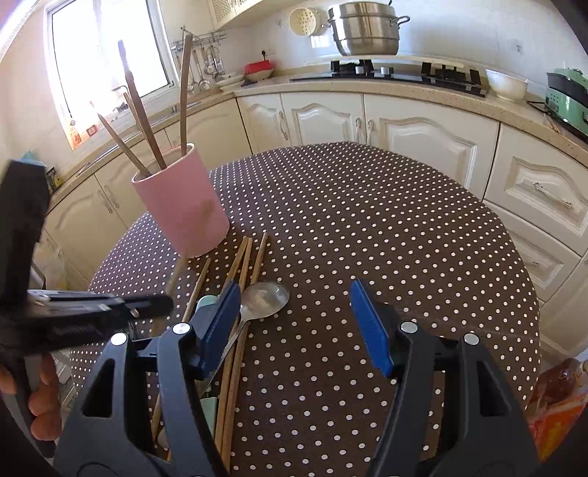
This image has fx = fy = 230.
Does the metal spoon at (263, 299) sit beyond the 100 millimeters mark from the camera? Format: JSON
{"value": true}
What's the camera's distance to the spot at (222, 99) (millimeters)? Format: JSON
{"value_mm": 1056}
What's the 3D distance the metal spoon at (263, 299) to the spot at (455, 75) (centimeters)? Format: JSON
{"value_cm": 84.9}
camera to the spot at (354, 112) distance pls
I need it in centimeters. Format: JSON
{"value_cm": 64.4}
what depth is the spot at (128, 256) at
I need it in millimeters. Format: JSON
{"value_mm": 272}
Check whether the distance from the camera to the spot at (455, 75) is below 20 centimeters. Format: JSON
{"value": false}
